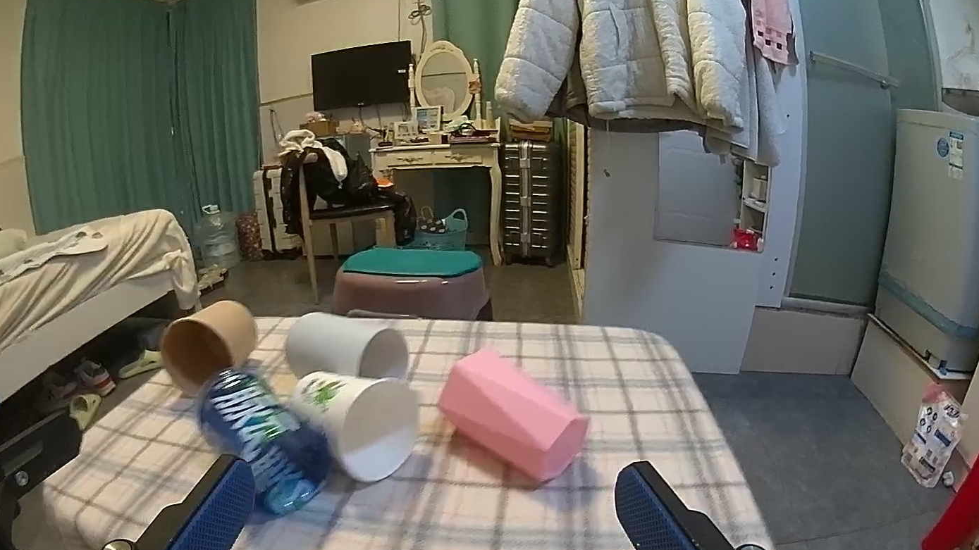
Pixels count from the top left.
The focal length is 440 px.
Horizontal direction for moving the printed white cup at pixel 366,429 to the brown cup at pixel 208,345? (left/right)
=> left
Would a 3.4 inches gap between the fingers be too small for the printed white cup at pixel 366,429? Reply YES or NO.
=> NO
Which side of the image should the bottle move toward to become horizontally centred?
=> right
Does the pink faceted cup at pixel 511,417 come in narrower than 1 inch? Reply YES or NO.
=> NO
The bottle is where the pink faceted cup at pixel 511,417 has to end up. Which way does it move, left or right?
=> left
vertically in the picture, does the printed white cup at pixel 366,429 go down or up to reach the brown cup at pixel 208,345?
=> up
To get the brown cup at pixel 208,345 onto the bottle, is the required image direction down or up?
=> down
